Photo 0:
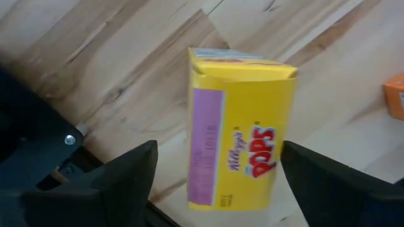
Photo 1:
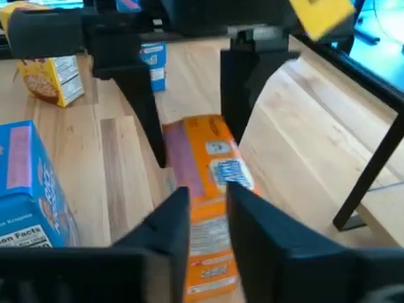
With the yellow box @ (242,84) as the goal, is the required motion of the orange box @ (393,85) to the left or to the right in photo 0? left
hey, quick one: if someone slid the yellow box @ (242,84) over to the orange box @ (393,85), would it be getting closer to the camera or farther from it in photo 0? farther
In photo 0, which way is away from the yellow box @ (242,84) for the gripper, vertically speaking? down
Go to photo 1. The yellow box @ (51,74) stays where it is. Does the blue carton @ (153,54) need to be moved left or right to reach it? left
